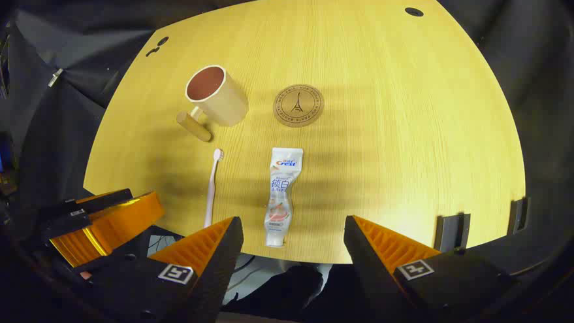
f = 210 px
(1) How wide does the round cork coaster near (x=300, y=103) measure?
1. 464 mm
2. 267 mm
3. 88 mm
4. 153 mm
Solution: 3. 88 mm
(2) How far does the toothbrush near (x=219, y=152) sit from the round cork coaster near (x=300, y=103)?
1. 378 mm
2. 173 mm
Solution: 2. 173 mm
